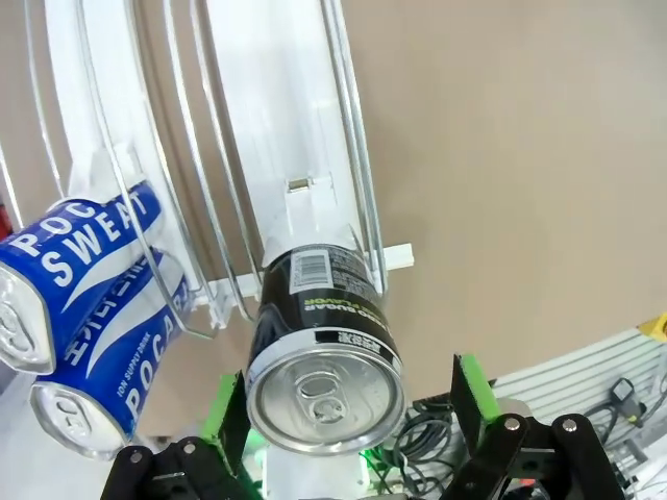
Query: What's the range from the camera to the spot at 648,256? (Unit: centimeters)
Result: 29.0
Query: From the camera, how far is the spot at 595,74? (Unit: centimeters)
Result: 21.2
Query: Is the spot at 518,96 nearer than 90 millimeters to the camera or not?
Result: No.
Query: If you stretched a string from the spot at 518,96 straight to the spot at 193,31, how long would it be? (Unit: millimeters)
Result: 214
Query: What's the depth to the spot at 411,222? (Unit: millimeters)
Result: 253
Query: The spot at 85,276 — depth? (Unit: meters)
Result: 0.133
